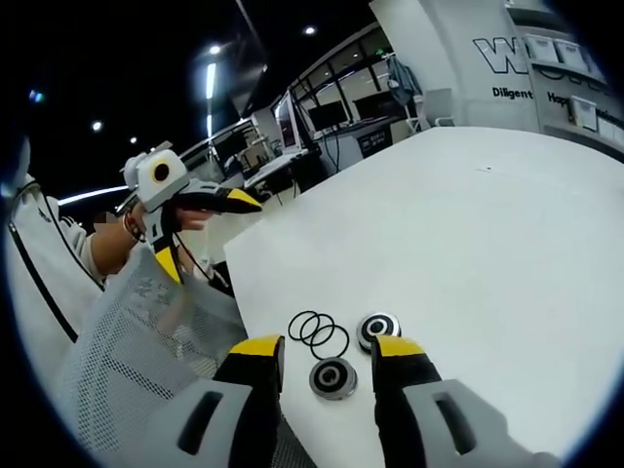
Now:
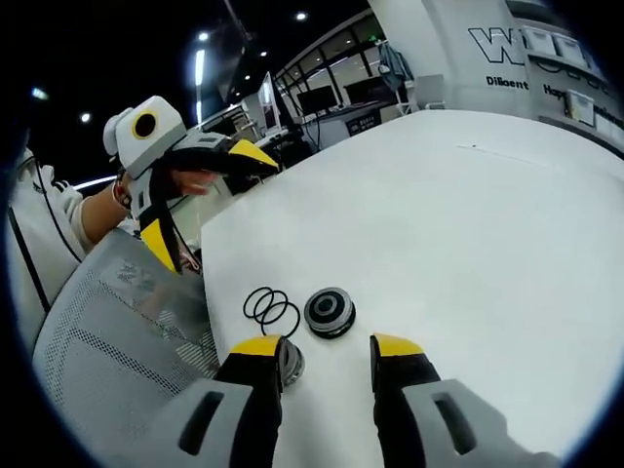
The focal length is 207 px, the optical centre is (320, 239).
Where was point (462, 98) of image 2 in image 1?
[471, 113]
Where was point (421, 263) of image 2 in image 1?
[452, 287]
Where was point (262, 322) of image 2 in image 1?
[311, 344]
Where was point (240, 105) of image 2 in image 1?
[250, 119]
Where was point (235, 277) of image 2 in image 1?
[274, 300]
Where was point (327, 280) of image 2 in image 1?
[370, 304]
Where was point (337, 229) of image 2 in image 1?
[373, 255]
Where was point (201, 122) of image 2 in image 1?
[211, 136]
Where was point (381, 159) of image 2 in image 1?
[404, 183]
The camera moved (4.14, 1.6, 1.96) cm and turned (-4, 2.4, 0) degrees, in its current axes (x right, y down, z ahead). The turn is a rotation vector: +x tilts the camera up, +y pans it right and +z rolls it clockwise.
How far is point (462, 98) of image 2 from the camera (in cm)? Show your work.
Same point in image 1: (471, 113)
Lens distortion: too large to triangulate
Estimated depth ≈ 79.7 cm
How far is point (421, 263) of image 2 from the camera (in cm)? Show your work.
Same point in image 1: (452, 287)
Lens distortion: too large to triangulate
Estimated depth ≈ 18.3 cm
